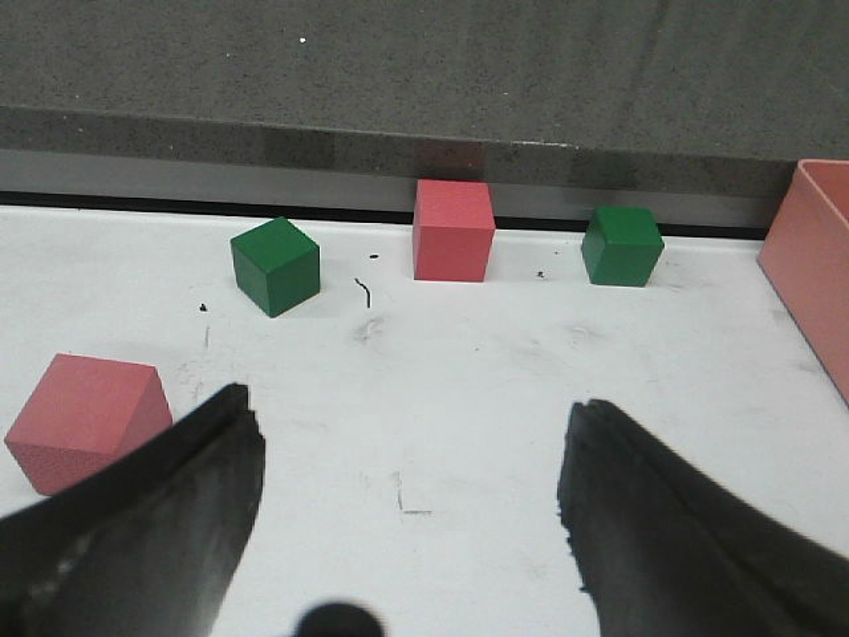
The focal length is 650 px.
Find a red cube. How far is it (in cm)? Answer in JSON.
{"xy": [453, 219], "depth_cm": 51.2}
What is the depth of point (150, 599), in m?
0.079
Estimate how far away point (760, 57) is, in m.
0.699
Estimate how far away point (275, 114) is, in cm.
52.8
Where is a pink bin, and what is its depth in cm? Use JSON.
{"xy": [803, 258], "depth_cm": 53.7}
